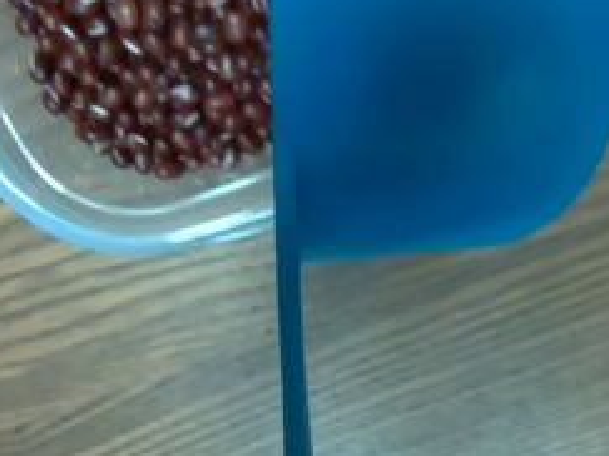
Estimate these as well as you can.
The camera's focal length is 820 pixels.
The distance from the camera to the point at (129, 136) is twenty-one centimetres.
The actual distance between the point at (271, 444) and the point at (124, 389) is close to five centimetres.
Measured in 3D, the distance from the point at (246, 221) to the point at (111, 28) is six centimetres.
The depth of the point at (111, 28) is twenty centimetres.
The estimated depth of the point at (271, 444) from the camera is twenty-eight centimetres.
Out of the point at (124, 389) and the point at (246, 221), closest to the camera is the point at (246, 221).
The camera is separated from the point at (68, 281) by twenty-seven centimetres.
